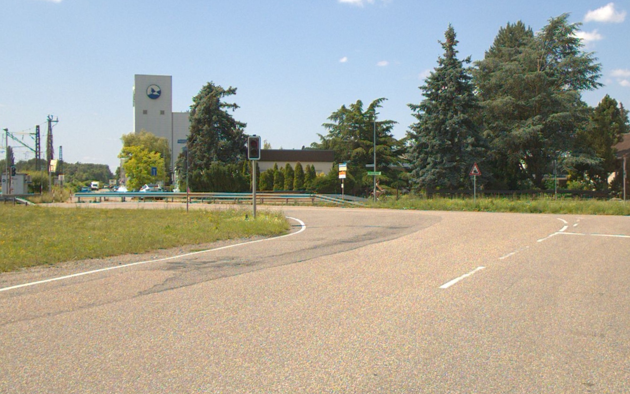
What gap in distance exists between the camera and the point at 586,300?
984 centimetres

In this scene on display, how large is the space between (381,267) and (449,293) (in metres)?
3.00

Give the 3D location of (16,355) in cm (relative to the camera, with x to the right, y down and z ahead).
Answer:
(-252, 127, 667)

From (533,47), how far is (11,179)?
48577mm

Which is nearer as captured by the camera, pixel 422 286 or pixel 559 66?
pixel 422 286

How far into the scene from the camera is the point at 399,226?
2444cm

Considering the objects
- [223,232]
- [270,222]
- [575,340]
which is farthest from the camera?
[270,222]

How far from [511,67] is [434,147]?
450 inches

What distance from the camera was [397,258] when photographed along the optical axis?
578 inches

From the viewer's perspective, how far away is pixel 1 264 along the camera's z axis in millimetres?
13707

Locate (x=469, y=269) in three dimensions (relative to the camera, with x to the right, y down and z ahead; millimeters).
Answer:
(2685, 1198, 13105)

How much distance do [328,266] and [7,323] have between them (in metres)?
6.29

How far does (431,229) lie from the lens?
22.9 metres

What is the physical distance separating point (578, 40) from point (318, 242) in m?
59.5

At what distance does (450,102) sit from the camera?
65742mm

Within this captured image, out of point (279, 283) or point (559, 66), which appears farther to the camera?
point (559, 66)

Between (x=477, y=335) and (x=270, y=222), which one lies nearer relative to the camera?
(x=477, y=335)

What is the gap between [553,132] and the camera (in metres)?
68.7

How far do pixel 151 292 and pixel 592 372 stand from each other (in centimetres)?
605

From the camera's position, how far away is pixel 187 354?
665cm

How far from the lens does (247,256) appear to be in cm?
1538

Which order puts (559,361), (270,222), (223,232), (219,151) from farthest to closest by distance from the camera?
1. (219,151)
2. (270,222)
3. (223,232)
4. (559,361)

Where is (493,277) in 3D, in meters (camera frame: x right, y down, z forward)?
(2.88, 1.24, 12.10)
